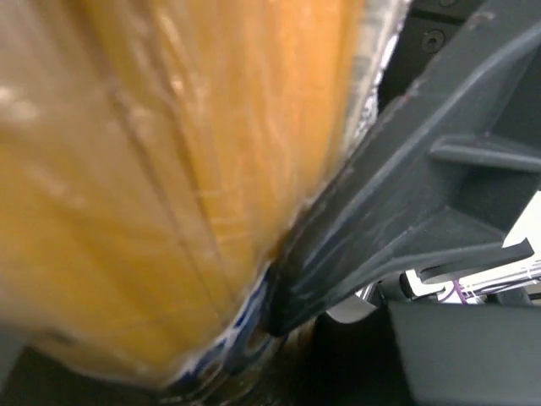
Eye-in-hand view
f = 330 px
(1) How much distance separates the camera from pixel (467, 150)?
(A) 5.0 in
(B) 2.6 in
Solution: (B) 2.6 in
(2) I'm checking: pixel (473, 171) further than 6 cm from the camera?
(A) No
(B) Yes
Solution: (B) Yes
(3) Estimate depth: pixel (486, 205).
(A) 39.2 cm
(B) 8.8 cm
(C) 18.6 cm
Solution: (B) 8.8 cm
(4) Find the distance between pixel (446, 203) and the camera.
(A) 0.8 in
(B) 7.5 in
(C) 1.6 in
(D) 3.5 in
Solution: (D) 3.5 in
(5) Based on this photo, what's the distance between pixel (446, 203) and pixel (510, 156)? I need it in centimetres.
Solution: 1.9 cm
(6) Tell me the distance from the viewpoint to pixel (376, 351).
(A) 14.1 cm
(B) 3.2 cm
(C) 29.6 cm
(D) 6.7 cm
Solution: (B) 3.2 cm
